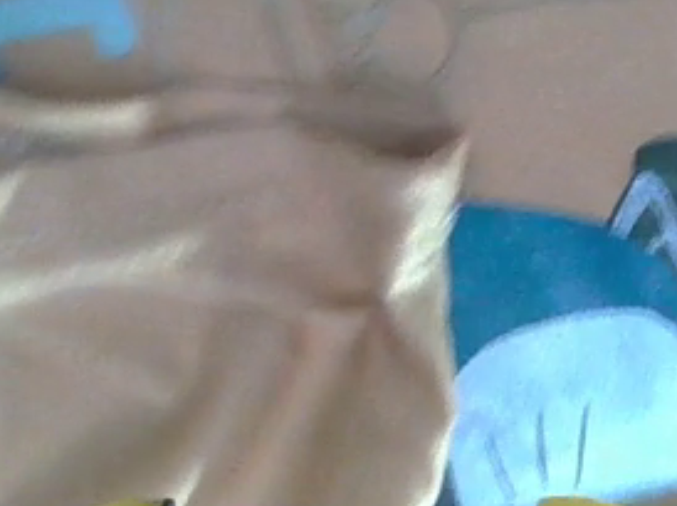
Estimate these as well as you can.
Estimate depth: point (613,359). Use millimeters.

169mm

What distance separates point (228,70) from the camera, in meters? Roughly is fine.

0.15m

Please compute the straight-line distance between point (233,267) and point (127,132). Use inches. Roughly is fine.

1in

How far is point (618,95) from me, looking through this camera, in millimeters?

154mm

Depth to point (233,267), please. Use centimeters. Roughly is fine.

16cm

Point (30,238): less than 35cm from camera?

Yes

